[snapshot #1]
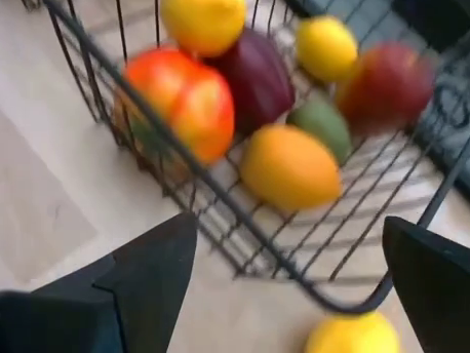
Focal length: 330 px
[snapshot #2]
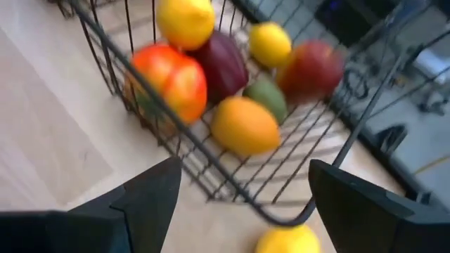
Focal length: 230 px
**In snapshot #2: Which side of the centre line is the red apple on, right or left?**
Right.

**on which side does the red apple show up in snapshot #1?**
Right.

